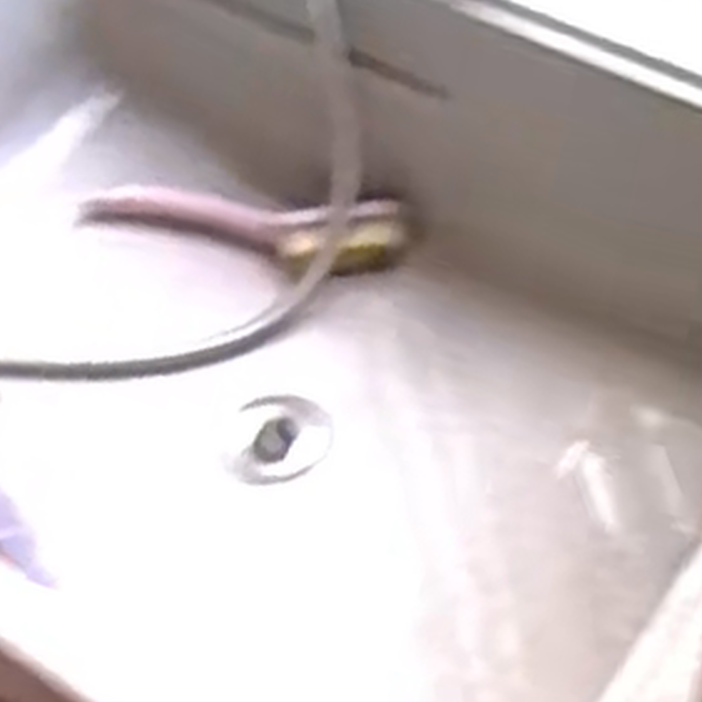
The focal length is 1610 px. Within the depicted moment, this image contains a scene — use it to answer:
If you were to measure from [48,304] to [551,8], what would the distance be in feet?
1.28

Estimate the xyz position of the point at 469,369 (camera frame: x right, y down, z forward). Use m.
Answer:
(0.077, 0.012, 1.058)

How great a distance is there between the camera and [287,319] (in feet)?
3.56

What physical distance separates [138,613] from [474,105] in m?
0.38

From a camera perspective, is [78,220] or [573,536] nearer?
[573,536]

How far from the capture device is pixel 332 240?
3.552ft

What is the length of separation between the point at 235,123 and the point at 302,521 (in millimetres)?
327

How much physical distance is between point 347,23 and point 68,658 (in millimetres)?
430

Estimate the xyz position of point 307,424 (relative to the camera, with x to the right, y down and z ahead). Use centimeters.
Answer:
(-2.8, 4.8, 105.9)

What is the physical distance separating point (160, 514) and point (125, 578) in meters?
0.05

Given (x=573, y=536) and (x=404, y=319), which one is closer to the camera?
(x=573, y=536)

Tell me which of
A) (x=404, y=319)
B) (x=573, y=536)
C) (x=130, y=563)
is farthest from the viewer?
(x=404, y=319)

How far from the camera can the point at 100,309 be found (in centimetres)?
109.5

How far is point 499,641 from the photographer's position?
2.988 feet

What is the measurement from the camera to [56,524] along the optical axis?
3.225 feet

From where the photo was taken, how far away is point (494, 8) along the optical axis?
987 millimetres

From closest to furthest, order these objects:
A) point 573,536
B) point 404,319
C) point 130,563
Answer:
point 573,536 < point 130,563 < point 404,319

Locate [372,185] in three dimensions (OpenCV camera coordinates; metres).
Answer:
(0.014, -0.111, 1.076)

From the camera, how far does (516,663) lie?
90.5 centimetres

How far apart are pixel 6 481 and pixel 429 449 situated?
26.6cm

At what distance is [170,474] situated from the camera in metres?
1.02

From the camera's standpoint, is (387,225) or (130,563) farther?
(387,225)

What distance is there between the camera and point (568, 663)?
2.902 ft
